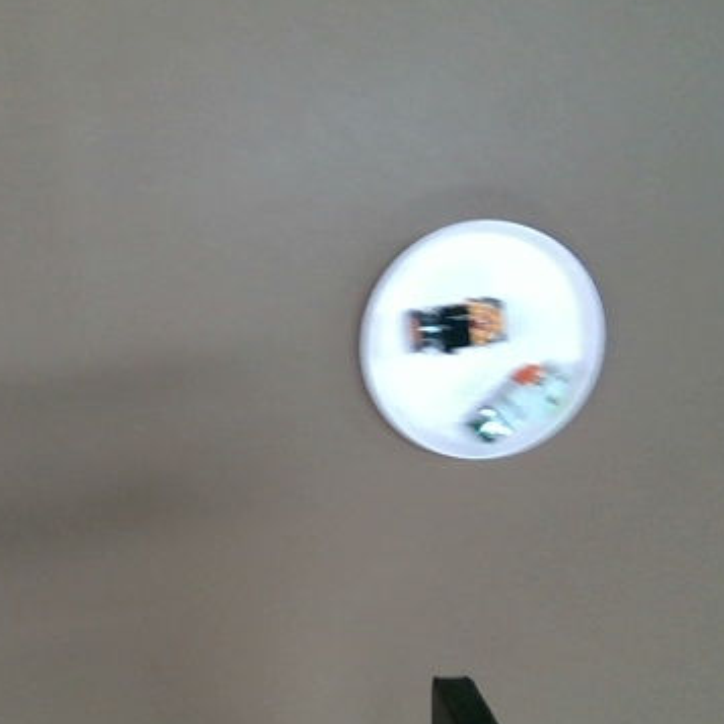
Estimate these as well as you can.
How much is the width of the white plate located at (424,394)?
Answer:
Around 18.9 cm
